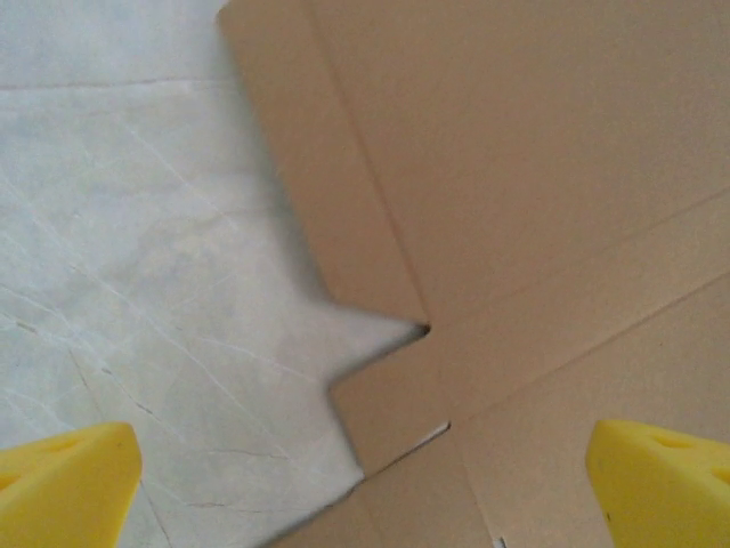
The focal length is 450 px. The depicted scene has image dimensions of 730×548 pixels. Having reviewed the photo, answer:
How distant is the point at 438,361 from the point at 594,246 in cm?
9.3

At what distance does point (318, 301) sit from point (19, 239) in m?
0.09

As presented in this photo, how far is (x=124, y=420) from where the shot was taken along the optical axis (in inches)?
5.17

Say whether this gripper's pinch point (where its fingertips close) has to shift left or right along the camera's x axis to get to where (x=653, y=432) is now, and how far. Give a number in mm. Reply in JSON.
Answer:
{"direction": "right", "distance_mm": 54}

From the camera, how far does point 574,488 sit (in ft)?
0.62

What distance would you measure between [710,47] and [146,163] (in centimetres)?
27.9

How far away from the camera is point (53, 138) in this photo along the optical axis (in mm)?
127

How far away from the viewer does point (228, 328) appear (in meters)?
0.14

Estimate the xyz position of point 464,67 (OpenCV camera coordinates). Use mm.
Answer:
(42, -83, 177)

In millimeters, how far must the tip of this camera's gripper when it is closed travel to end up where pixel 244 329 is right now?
66

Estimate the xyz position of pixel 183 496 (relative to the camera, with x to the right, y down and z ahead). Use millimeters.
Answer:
(-54, 68, 136)

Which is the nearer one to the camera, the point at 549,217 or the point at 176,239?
the point at 176,239

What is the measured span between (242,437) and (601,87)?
0.21 meters

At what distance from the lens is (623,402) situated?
0.20 m

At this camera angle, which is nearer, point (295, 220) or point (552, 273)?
point (295, 220)

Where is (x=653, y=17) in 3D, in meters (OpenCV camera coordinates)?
(0.144, -0.126, 0.217)

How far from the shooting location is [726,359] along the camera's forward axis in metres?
0.23

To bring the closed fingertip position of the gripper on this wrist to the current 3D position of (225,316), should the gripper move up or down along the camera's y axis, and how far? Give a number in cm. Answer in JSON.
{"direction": "up", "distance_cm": 2.2}

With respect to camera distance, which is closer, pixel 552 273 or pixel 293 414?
pixel 293 414

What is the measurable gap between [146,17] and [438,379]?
0.510ft

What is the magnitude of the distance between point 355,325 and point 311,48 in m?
0.10

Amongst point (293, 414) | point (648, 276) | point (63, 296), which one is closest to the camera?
point (63, 296)

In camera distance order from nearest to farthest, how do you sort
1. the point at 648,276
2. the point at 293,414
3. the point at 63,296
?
the point at 63,296 → the point at 293,414 → the point at 648,276

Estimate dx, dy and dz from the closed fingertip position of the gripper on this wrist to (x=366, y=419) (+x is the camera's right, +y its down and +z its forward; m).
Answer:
(0.002, 0.016, 0.065)

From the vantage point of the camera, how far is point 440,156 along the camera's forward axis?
0.564 feet

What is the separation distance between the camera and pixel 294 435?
0.489 feet

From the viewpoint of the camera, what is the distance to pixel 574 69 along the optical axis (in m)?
0.20
